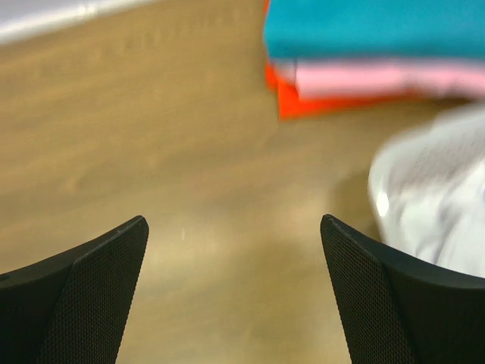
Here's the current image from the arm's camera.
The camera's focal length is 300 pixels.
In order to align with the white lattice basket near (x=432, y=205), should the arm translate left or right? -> right
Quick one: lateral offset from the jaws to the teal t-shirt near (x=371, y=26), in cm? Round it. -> right 12 centimetres
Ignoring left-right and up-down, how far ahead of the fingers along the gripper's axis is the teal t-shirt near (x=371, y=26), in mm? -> 196 millimetres
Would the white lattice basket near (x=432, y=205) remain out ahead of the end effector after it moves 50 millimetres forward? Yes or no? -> yes
